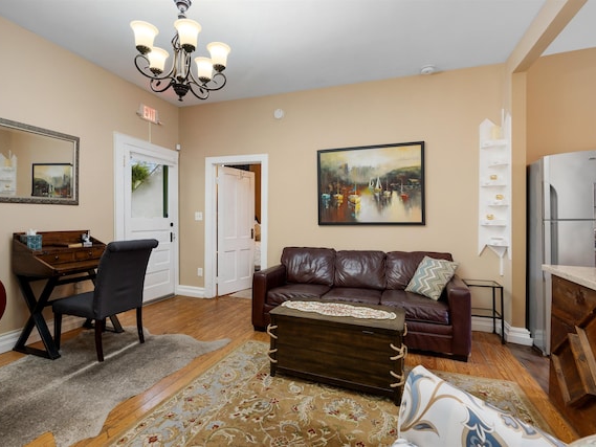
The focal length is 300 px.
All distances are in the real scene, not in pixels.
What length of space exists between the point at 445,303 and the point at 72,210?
12.9 ft

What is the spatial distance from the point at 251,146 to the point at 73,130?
2106mm

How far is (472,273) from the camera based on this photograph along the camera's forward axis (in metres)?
3.50

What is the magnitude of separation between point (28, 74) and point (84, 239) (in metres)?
1.65

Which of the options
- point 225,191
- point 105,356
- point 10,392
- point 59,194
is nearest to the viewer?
point 10,392

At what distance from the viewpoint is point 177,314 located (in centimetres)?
377

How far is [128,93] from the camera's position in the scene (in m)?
3.80

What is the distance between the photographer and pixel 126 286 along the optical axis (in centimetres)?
265

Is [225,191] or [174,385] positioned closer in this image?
[174,385]

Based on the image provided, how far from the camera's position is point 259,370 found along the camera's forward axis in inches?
95.0

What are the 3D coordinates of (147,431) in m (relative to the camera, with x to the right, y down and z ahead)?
(-0.86, 1.19, 1.69)

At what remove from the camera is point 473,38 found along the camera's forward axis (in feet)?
9.63

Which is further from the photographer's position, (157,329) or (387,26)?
(157,329)

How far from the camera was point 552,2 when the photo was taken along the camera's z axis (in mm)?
2325

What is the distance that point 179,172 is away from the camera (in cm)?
470

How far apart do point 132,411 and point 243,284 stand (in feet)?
10.8

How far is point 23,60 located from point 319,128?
124 inches

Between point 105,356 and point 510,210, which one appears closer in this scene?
point 105,356

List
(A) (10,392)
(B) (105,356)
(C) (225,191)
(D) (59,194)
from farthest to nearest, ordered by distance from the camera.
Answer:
1. (C) (225,191)
2. (D) (59,194)
3. (B) (105,356)
4. (A) (10,392)

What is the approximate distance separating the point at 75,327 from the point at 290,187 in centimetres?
300

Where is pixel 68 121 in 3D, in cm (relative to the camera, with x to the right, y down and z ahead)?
(-243, -108, 312)

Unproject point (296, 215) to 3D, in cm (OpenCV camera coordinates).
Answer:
(-2, -11, 413)

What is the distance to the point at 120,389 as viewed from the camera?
210cm
